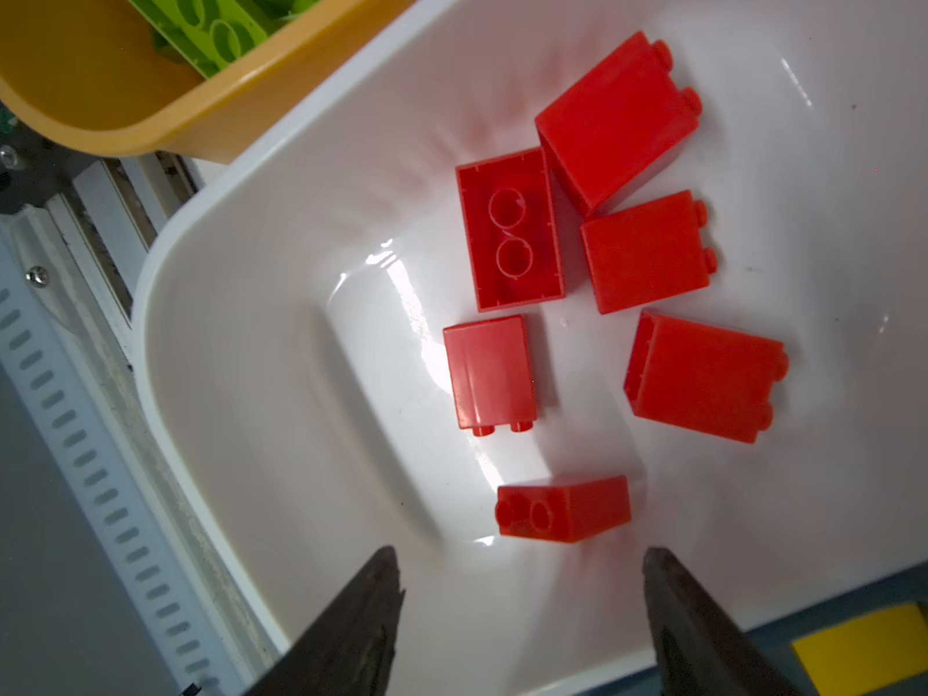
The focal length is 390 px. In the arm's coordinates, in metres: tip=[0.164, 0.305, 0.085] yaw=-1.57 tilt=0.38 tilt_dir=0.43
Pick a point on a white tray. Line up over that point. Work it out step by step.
White tray: at (872, 160)
Spot straight below the gripper: (540, 448)
Gap right in the image ≈ 0.117 m
Gap up in the image ≈ 0.105 m
Image right, in the arm's axes = (cos(yaw), sin(yaw)) = (cos(-1.57), sin(-1.57)) = (0.001, -1.000)
Image up, in the arm's axes = (-sin(yaw), cos(yaw)) = (1.000, 0.001)
Move = gap right · image right + gap up · image up = 0.117 · (0.001, -1.000) + 0.105 · (1.000, 0.001) = (0.105, -0.117) m
Goal = tip + move = (0.164, 0.305) + (0.105, -0.117) = (0.269, 0.188) m
Length of the move = √(0.105² + (-0.117)²) = 0.157 m
Lined up already (within 0.02 m)? 0.157 ≥ 0.02, so no
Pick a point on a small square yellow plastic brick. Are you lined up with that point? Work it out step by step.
Small square yellow plastic brick: at (879, 648)
Spot straight below the gripper: (540, 448)
Gap right in the image ≈ 0.133 m
Gap up in the image ≈ -0.067 m
Image right, in the arm's axes = (cos(yaw), sin(yaw)) = (cos(-1.57), sin(-1.57)) = (0.001, -1.000)
Image up, in the arm's axes = (-sin(yaw), cos(yaw)) = (1.000, 0.001)
Move = gap right · image right + gap up · image up = 0.133 · (0.001, -1.000) + (-0.067) · (1.000, 0.001) = (-0.067, -0.133) m
Goal = tip + move = (0.164, 0.305) + (-0.067, -0.133) = (0.097, 0.172) m
Length of the move = √((-0.067)² + (-0.133)²) = 0.149 m
Lined up (within 0.02 m)? 0.149 ≥ 0.02, so no
